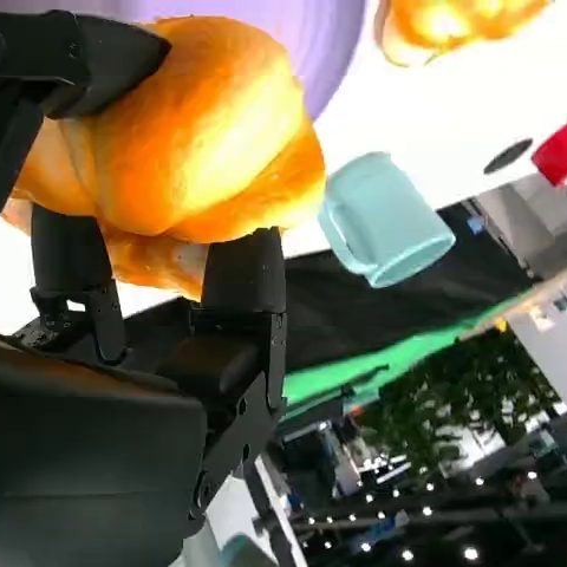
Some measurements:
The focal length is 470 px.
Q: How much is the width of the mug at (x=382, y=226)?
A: Maybe 8.8 cm.
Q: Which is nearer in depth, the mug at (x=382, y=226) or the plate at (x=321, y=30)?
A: The nearer one is the plate.
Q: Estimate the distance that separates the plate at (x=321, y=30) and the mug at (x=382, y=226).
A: Straight line: 17.7 cm.
